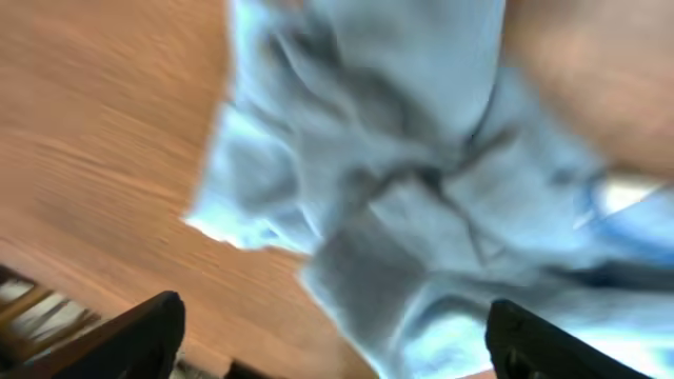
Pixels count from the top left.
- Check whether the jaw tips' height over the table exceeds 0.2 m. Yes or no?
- No.
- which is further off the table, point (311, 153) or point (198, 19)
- Point (311, 153).
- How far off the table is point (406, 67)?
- 0.018 m.
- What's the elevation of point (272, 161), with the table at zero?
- 0.026 m.
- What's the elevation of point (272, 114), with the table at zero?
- 0.023 m.
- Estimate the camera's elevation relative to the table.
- 0.153 m.
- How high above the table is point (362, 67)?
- 0.016 m.
